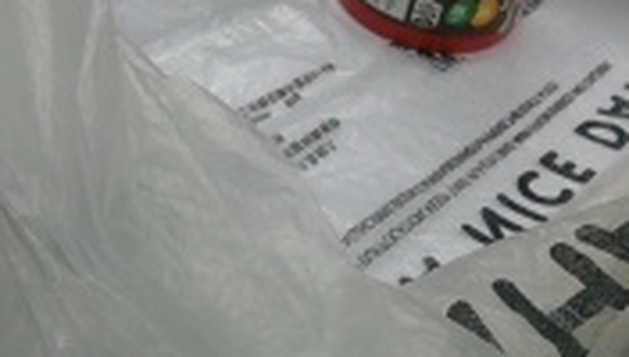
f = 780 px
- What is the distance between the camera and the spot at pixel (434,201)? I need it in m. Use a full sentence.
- Seen from the camera, the spot at pixel (434,201) lies at a depth of 0.211m.
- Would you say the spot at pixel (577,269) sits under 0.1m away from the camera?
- no
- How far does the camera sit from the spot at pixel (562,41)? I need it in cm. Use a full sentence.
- The z-distance from the camera to the spot at pixel (562,41) is 27.5cm.
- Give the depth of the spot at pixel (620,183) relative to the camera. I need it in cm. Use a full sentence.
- The estimated depth of the spot at pixel (620,183) from the camera is 22.2cm.
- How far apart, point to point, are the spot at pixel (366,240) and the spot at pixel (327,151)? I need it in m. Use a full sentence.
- The vector from the spot at pixel (366,240) to the spot at pixel (327,151) has a length of 0.033m.
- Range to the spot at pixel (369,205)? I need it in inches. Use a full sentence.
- Seen from the camera, the spot at pixel (369,205) lies at a depth of 8.1in.
